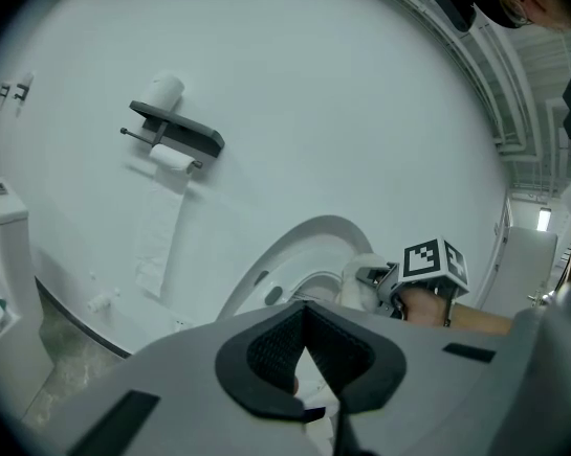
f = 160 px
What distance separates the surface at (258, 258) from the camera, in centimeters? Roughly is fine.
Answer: ~26 centimeters
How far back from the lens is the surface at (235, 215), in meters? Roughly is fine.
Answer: ~0.44 meters
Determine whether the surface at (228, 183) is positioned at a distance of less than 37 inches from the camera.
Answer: yes
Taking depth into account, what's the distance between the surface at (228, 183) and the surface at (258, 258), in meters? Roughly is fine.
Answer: ~0.27 meters
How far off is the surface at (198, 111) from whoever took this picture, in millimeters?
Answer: ~370 millimeters
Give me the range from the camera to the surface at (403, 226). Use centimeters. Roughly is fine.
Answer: ~55 centimeters
